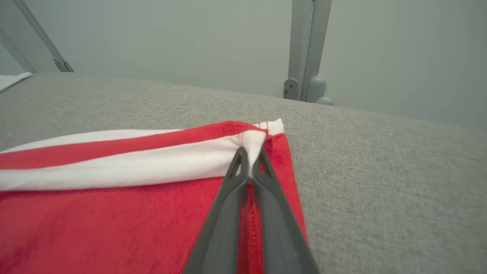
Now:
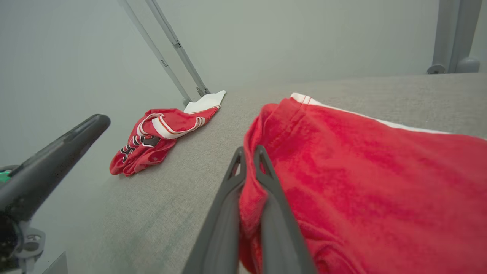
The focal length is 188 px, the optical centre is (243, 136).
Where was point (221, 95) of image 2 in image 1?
[14, 80]
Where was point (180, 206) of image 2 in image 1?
out of view
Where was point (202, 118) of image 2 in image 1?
out of view
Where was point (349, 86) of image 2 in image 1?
[137, 95]
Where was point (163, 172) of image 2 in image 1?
out of view
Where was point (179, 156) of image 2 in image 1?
out of view
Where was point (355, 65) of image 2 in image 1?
[220, 64]
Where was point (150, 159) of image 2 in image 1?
out of view
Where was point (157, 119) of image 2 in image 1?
out of view
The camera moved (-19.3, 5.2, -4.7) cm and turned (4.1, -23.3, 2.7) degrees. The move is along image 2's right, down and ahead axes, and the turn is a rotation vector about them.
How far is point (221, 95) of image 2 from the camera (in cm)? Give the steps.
In image 1: (14, 80)
Lens distortion: too large to triangulate
Depth ≈ 49.1 cm
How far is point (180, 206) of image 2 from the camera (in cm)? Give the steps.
In image 1: out of view, so can't triangulate
Depth ≈ 23.6 cm
